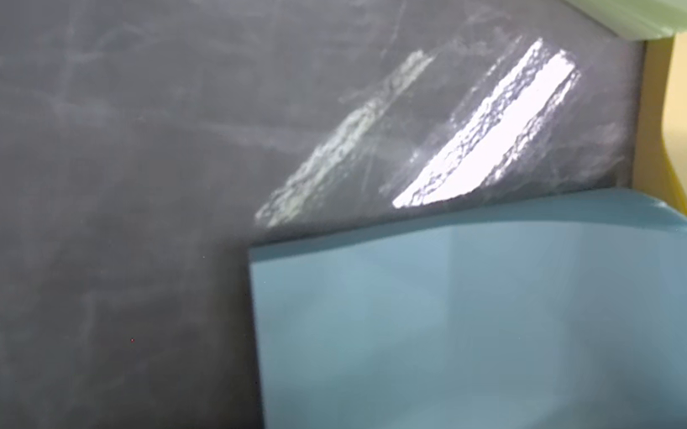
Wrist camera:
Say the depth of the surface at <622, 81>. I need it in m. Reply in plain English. The distance between the lens and the surface at <622, 81> is 0.107 m.
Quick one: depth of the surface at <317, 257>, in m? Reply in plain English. The depth of the surface at <317, 257> is 0.095 m.
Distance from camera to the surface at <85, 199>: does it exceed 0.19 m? nope
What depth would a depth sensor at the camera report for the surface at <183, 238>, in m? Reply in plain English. In camera coordinates, the surface at <183, 238> has a depth of 0.098 m.
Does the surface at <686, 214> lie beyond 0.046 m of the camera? yep
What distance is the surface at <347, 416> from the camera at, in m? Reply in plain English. The surface at <347, 416> is at a depth of 0.102 m.
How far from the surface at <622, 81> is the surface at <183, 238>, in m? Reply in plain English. Taking depth into account, the surface at <183, 238> and the surface at <622, 81> are 0.087 m apart.
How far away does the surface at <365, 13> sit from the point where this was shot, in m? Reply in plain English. The range from the camera to the surface at <365, 13> is 0.095 m.
